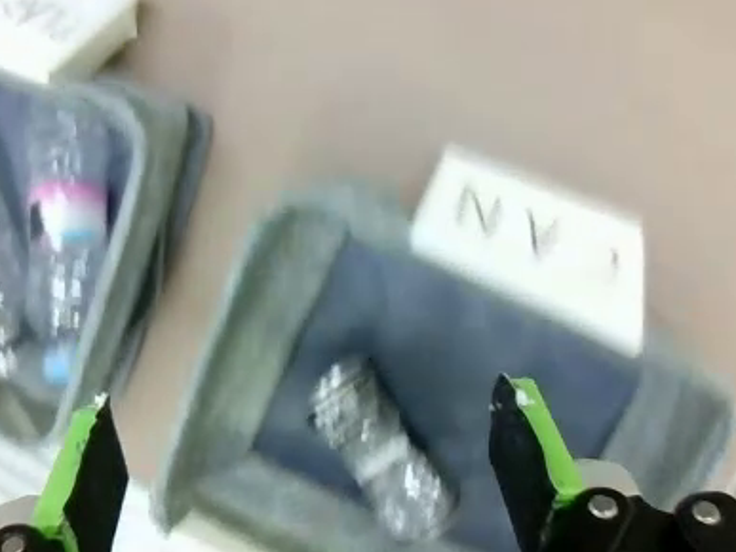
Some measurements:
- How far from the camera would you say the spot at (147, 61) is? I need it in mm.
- Approximately 379 mm.
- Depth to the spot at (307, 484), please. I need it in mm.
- Approximately 418 mm.
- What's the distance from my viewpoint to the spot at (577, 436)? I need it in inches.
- Approximately 15.5 in.
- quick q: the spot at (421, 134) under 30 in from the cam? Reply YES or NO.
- YES.
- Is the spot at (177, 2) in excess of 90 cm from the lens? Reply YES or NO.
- NO.
